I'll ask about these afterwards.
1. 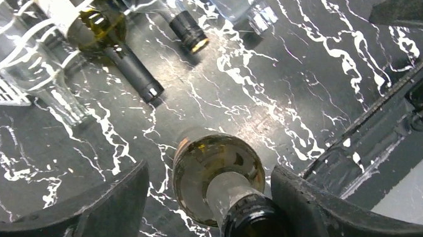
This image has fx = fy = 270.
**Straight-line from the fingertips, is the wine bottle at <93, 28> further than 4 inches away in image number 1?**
yes

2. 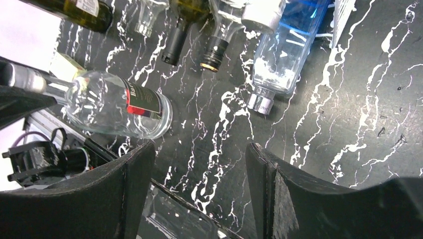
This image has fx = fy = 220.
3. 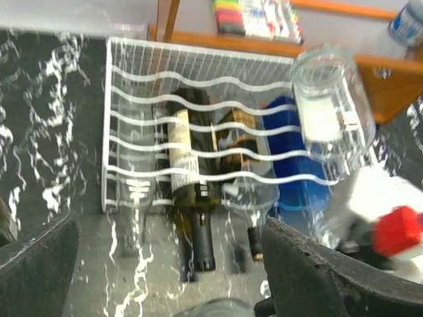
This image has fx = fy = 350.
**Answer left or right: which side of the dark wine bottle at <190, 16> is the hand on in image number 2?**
right

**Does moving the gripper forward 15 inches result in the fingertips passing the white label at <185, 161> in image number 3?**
yes

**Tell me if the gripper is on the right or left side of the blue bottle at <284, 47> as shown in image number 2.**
left

